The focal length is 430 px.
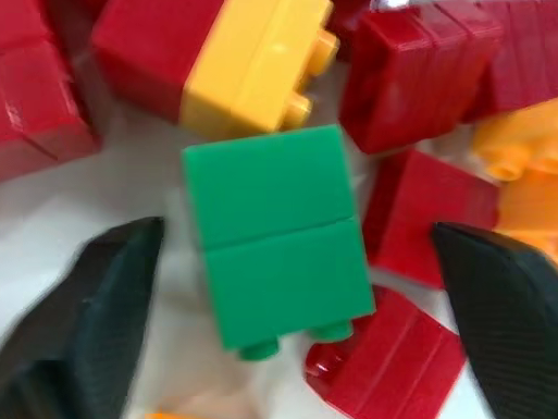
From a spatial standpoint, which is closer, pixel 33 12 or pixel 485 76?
pixel 33 12

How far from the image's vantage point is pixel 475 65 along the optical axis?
0.102 m

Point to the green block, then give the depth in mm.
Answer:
[277,238], 86 mm

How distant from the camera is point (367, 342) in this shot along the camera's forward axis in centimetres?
10.2

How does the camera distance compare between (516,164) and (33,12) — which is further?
(516,164)

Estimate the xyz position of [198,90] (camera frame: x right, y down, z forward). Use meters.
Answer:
(-0.016, -0.023, 0.083)

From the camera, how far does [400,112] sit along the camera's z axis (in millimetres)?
104

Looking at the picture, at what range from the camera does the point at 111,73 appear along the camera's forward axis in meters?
0.089

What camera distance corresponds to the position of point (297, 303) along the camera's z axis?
3.40 inches

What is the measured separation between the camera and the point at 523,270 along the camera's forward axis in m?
0.072

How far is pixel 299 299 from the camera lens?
3.41 inches

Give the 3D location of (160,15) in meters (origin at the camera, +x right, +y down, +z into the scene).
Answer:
(-0.023, -0.038, 0.082)

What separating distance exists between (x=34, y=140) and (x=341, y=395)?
0.281ft

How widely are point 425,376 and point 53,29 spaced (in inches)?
4.50

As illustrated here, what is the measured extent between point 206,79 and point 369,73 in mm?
40

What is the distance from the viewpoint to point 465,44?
0.096 metres

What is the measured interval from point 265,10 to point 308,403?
0.095m
